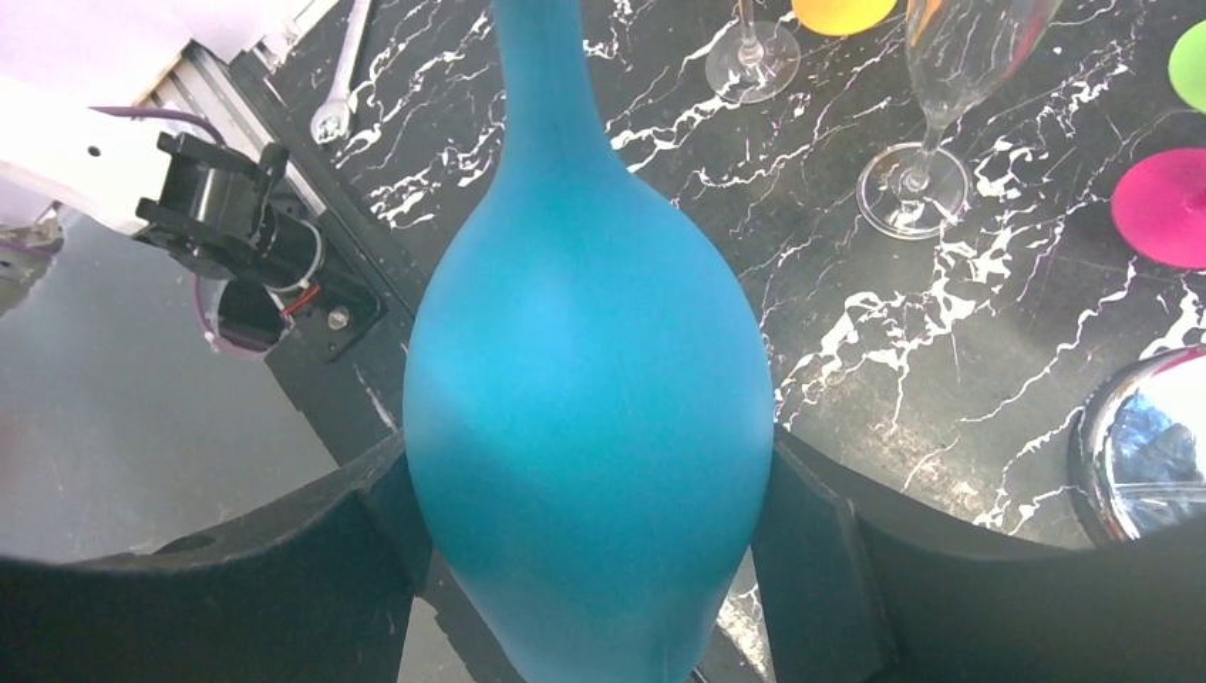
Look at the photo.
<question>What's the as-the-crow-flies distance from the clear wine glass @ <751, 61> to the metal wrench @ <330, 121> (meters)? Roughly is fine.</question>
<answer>0.38 meters</answer>
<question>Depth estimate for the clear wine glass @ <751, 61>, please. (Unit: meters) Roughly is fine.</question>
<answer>0.46 meters</answer>
